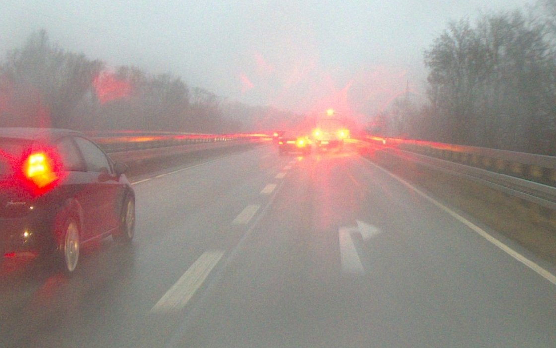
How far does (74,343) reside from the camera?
5.99 m

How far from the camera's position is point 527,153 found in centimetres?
2942

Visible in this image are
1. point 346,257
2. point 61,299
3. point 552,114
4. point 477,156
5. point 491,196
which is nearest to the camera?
point 61,299

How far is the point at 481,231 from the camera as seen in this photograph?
1207cm

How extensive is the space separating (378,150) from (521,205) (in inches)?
1048

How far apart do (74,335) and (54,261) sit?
130 centimetres

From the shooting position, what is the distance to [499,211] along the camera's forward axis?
48.1 feet

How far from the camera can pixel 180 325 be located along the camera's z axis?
6.76 m

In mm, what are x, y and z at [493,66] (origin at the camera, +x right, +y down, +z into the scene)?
(11228, -5309, 40900)

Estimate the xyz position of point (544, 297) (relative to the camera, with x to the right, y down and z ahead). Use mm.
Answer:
(2459, 1089, 7313)

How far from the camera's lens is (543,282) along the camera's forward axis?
839cm

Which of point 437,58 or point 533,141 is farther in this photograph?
point 437,58

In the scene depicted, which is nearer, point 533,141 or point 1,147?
point 1,147

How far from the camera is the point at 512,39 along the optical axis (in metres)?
30.5

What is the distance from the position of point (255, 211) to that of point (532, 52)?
1991 cm

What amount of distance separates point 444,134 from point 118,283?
38.2 m

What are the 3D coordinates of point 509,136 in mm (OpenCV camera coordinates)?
(9490, -1428, 32306)

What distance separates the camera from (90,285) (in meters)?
7.78

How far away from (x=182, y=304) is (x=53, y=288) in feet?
3.81

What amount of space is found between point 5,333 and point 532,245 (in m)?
6.69

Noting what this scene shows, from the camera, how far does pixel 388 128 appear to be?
136ft

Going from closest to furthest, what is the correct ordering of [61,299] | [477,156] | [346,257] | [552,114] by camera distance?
[61,299] < [346,257] < [477,156] < [552,114]

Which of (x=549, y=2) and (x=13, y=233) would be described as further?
(x=549, y=2)
